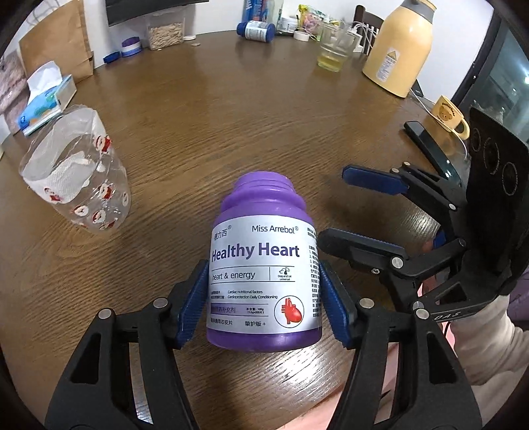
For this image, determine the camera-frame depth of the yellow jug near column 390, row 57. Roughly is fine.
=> about 30 cm
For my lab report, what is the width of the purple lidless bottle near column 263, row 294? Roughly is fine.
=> about 5 cm
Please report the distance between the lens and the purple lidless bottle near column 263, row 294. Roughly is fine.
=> about 8 cm
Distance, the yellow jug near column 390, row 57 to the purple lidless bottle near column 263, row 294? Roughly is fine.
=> about 54 cm
